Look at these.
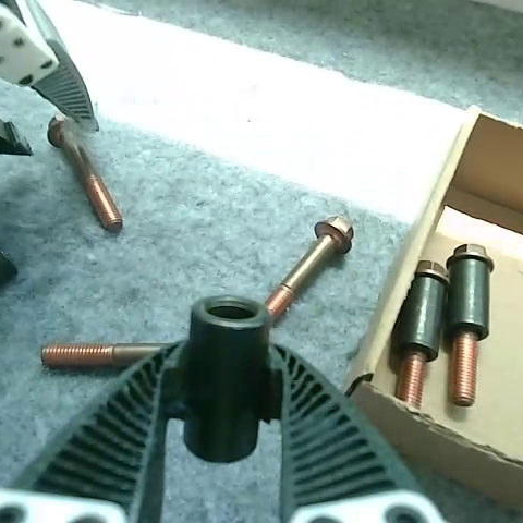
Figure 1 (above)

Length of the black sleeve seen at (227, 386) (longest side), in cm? 4.0 centimetres
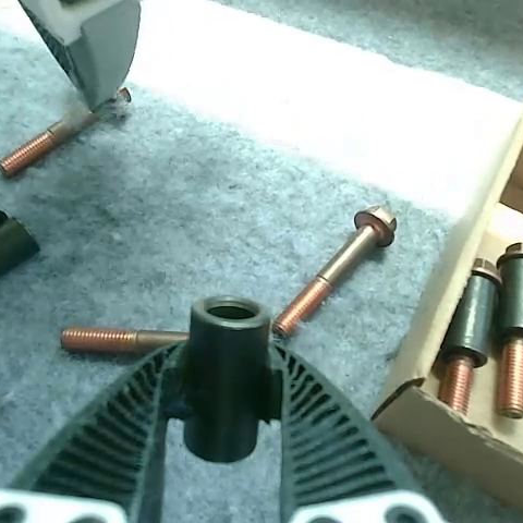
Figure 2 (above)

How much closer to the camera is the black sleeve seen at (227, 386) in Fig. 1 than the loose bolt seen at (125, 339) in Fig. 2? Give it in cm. 7.5 centimetres
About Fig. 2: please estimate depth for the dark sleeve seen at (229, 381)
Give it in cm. 11.2 centimetres
